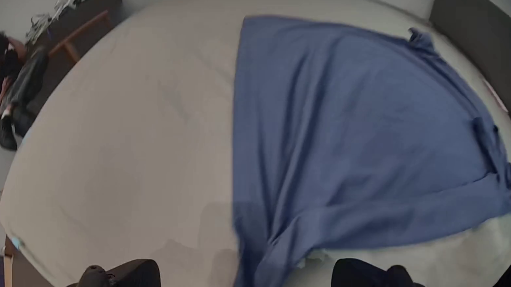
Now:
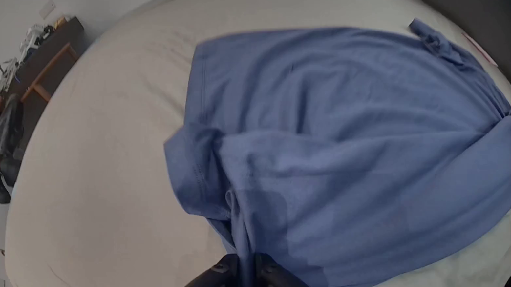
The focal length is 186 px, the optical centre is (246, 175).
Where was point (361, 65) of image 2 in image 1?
[385, 84]
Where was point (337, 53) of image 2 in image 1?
[367, 71]
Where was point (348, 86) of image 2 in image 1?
[373, 97]
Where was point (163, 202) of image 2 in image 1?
[217, 152]
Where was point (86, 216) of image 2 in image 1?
[124, 158]
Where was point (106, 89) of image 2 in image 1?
[155, 56]
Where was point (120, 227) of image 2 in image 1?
[166, 169]
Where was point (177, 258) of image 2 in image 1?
[226, 200]
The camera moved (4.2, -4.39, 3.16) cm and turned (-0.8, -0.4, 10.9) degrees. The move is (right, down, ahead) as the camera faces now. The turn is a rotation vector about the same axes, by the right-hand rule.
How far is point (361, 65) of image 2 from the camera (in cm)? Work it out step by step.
In image 1: (385, 84)
Lens distortion: too large to triangulate
Estimated depth ~ 18.1 cm
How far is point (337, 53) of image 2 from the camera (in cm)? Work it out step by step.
In image 1: (367, 71)
Lens distortion: too large to triangulate
Estimated depth ~ 19.3 cm
